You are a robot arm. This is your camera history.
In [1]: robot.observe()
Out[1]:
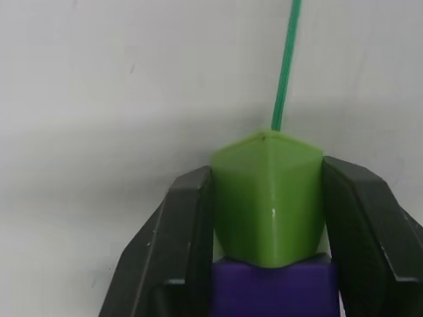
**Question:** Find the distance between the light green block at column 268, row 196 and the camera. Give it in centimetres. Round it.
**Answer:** 8

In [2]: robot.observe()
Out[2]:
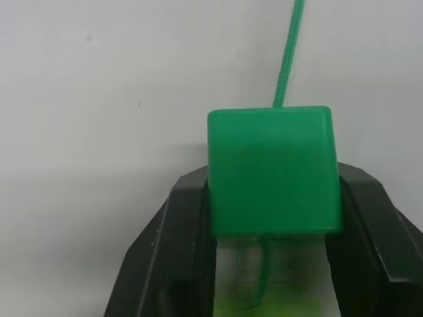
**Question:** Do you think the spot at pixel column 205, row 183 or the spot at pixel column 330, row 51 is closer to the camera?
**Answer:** spot at pixel column 205, row 183

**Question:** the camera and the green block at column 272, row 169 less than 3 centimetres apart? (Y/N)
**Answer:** N

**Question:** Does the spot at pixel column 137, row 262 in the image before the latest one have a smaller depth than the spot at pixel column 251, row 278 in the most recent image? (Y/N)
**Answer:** Y

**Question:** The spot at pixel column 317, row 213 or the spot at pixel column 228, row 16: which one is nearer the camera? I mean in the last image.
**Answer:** spot at pixel column 317, row 213

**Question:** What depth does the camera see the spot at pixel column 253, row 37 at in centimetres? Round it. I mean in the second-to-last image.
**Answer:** 10

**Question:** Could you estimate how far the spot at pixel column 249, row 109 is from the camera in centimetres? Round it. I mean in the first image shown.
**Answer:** 10

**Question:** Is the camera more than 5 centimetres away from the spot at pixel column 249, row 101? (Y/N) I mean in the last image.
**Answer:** Y

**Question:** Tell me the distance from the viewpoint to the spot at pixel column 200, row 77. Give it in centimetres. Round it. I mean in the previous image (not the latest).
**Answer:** 11

